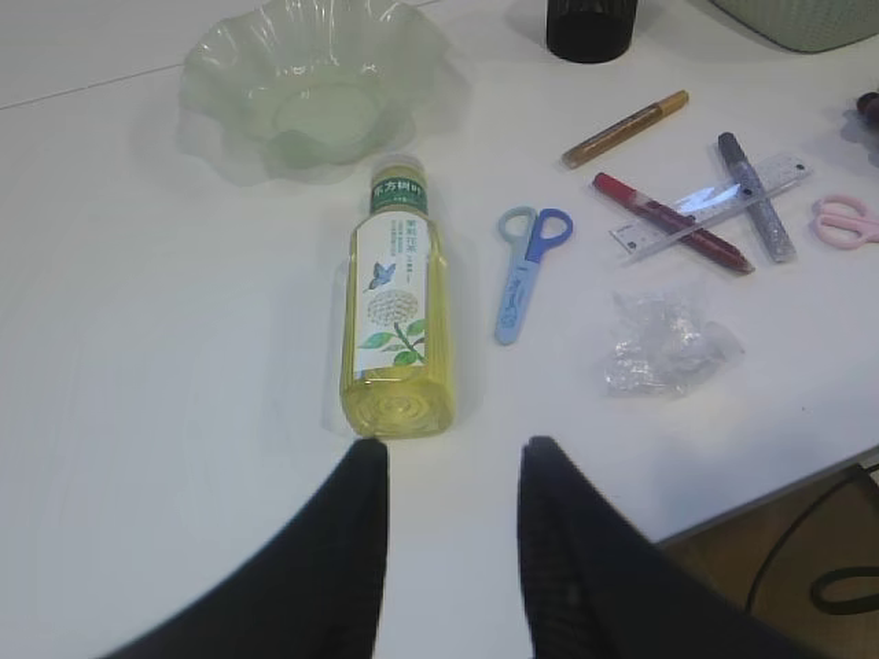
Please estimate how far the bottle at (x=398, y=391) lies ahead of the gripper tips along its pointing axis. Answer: 21.7 centimeters
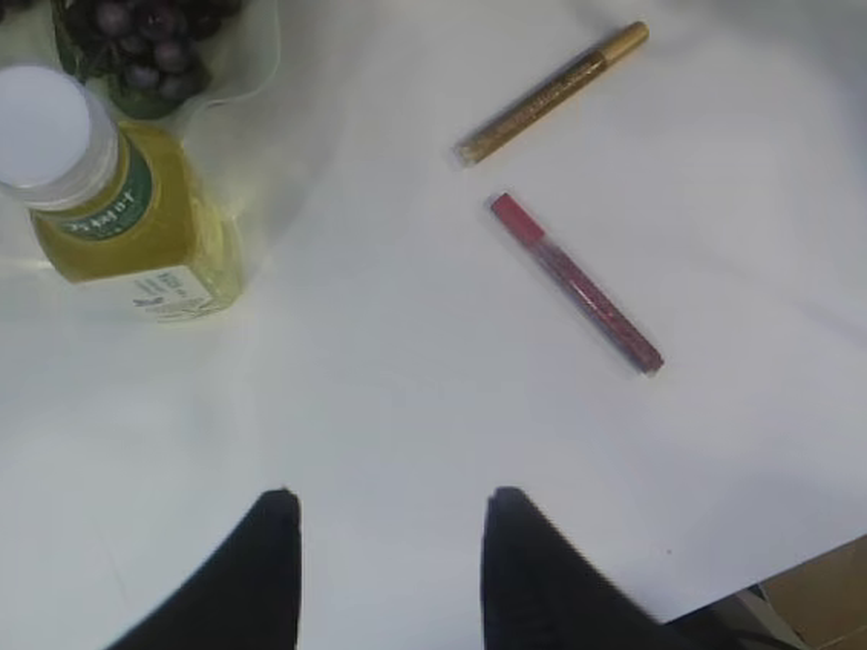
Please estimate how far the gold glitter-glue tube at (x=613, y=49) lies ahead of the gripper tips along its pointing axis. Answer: 36.4 centimeters
